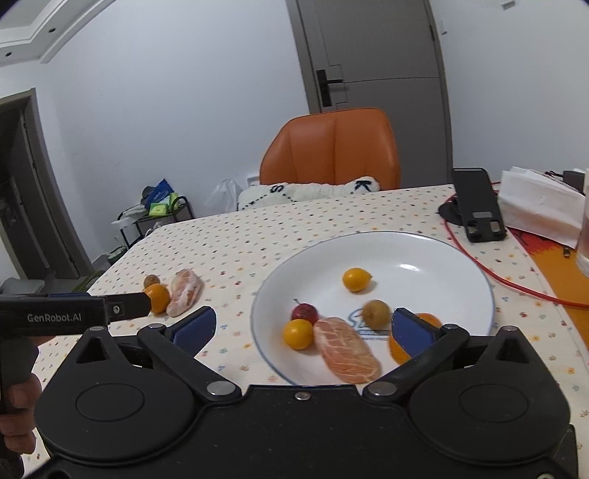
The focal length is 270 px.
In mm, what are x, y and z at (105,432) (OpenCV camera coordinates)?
(-38, 36, 33)

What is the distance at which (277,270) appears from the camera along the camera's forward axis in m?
0.276

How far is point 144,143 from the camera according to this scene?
1.740 m

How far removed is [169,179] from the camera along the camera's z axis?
1.871 meters

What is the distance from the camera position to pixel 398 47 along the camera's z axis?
4.170ft

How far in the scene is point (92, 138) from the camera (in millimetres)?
1729

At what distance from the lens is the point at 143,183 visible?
1.904 m

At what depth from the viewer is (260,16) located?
125.7cm

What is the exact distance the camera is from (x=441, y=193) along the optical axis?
464 millimetres

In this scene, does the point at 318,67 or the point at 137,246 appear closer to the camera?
the point at 137,246

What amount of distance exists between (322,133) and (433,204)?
0.522 meters

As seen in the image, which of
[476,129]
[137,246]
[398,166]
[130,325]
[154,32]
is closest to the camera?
[130,325]

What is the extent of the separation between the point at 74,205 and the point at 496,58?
10.993 feet

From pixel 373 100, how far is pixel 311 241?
4.706 ft

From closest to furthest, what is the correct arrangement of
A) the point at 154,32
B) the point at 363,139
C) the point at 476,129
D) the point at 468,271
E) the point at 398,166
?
the point at 468,271, the point at 398,166, the point at 363,139, the point at 476,129, the point at 154,32

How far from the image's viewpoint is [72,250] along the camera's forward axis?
2.063 meters

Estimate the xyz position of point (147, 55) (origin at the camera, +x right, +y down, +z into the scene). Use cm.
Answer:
(-112.6, -135.8, 139.2)

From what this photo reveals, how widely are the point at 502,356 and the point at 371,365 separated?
0.126 metres

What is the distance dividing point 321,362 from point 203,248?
324 millimetres

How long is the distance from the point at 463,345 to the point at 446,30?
1756mm

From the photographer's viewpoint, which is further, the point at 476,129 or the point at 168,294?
the point at 476,129

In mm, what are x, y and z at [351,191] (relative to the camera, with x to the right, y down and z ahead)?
(129, -139, 713)

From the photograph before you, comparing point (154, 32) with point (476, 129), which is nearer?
point (476, 129)
